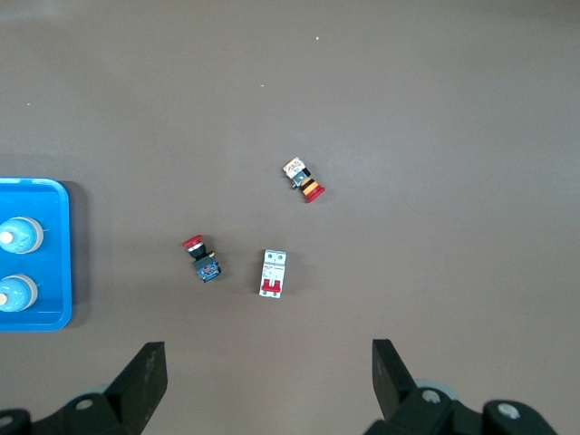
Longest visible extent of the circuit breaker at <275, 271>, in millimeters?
79 millimeters.
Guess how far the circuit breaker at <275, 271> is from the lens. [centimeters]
57.1 centimeters.
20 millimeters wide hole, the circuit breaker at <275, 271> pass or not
No.
